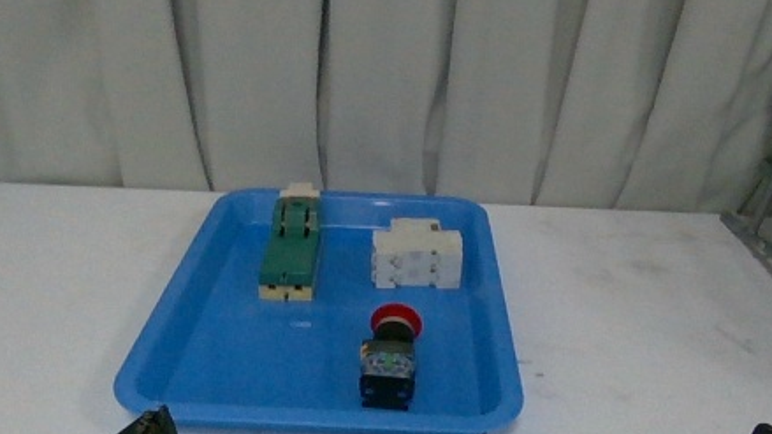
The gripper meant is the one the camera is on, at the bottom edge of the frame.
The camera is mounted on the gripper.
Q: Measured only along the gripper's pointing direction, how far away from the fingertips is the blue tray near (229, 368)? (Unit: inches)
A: 12.9 in more.
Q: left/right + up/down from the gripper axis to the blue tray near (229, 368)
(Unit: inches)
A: It's 4.8 in left and 9.7 in down in the gripper's frame.
